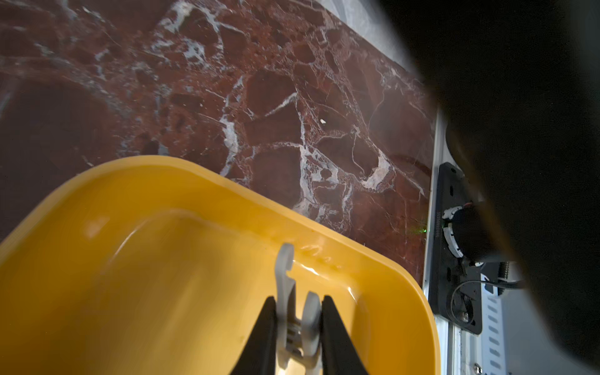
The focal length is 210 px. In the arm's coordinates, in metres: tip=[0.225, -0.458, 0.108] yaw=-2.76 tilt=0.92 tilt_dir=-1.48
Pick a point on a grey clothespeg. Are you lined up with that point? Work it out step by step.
Grey clothespeg: at (281, 281)
Where the gripper would land, going straight down: (298, 305)
Gap right in the picture ~ -0.012 m
Gap up in the picture ~ 0.009 m
Picture right, in the arm's axes = (cos(yaw), sin(yaw)) = (cos(-2.76), sin(-2.76)) = (-0.928, -0.372)
Picture up, in the arm's axes = (-sin(yaw), cos(yaw)) = (0.372, -0.928)
Move = gap right * picture right + gap up * picture up = -0.012 * (-0.928, -0.372) + 0.009 * (0.372, -0.928) = (0.014, -0.004) m
Goal = tip + move = (0.225, -0.458) + (0.014, -0.004) = (0.239, -0.462) m
Length of the move = sqrt(0.014**2 + (-0.004)**2) = 0.015 m
Lined up (within 0.02 m)? 0.015 < 0.02, so yes
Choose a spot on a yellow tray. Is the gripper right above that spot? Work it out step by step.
Yellow tray: at (130, 259)
Where the gripper would land, going straight down: (298, 305)
Gap right in the picture ~ -0.095 m
Gap up in the picture ~ 0.022 m
Picture right, in the arm's axes = (cos(yaw), sin(yaw)) = (cos(-2.76), sin(-2.76)) = (-0.928, -0.372)
Picture up, in the arm's axes = (-sin(yaw), cos(yaw)) = (0.372, -0.928)
Move = gap right * picture right + gap up * picture up = -0.095 * (-0.928, -0.372) + 0.022 * (0.372, -0.928) = (0.096, 0.015) m
Goal = tip + move = (0.225, -0.458) + (0.096, 0.015) = (0.321, -0.443) m
Length of the move = sqrt(0.096**2 + 0.015**2) = 0.097 m
Lined up (within 0.02 m)? 0.097 >= 0.02, so no
